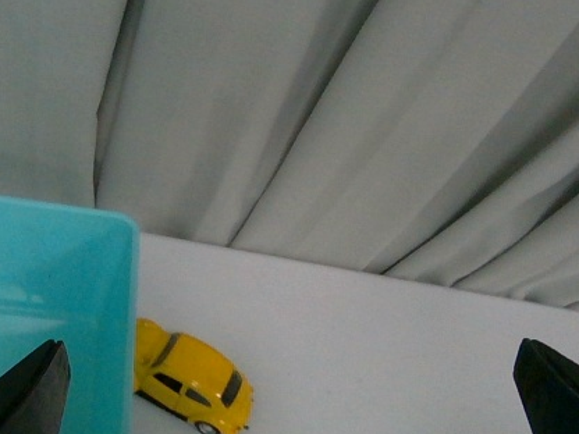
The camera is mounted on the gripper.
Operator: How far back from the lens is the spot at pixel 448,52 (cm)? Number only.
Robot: 33.7
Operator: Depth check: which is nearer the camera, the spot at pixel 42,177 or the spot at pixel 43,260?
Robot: spot at pixel 43,260
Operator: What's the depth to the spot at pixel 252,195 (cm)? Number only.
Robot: 43.9
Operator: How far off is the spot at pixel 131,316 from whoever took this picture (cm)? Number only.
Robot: 27.2
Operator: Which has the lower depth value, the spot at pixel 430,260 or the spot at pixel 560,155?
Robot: spot at pixel 560,155
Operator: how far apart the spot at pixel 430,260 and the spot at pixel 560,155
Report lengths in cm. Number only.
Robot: 15.2
